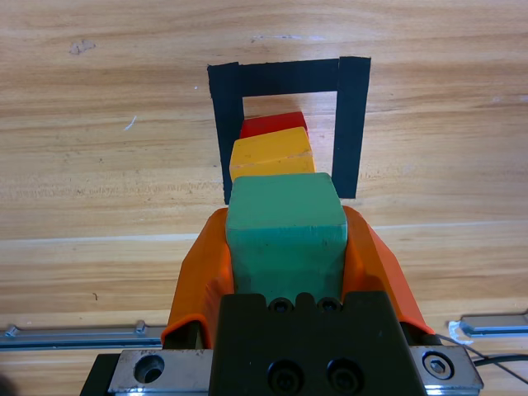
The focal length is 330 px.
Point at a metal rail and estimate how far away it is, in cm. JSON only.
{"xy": [73, 332], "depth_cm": 33.0}
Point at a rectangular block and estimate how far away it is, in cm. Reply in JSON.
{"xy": [286, 235], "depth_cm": 11.1}
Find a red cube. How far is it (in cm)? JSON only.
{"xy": [273, 124], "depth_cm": 20.5}
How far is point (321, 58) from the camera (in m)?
0.201
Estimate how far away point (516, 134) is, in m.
0.226
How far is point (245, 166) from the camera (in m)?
0.154
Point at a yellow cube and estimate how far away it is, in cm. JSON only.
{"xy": [271, 154], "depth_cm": 15.6}
